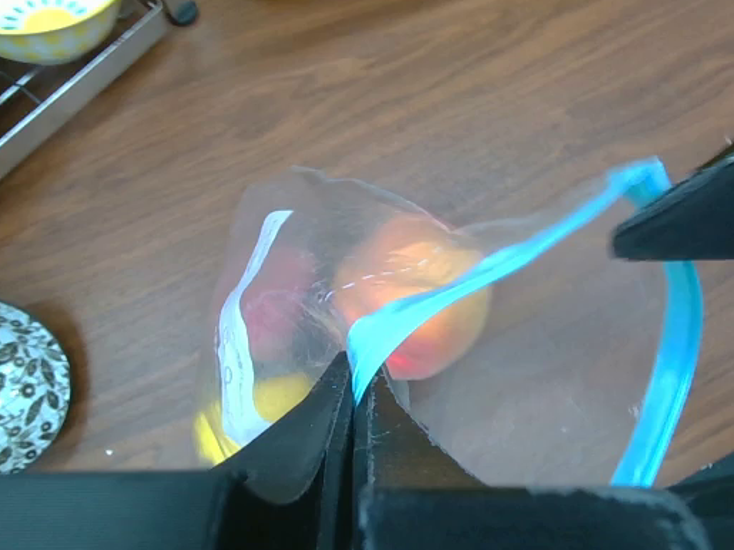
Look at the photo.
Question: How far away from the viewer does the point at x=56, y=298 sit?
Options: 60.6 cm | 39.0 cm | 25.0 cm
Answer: 39.0 cm

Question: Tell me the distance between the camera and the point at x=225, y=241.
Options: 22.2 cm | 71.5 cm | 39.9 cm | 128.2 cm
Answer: 39.9 cm

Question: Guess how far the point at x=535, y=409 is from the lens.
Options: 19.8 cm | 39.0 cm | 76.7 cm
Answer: 39.0 cm

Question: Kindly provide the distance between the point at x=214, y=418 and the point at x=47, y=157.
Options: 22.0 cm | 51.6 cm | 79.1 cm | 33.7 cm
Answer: 22.0 cm

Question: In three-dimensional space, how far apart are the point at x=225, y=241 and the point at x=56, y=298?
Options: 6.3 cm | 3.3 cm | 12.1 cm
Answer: 12.1 cm

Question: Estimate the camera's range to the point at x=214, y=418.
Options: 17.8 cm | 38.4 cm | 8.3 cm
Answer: 38.4 cm

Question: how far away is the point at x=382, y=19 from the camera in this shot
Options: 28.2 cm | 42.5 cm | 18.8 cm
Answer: 42.5 cm

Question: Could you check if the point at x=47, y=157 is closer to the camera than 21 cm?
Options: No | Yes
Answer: No

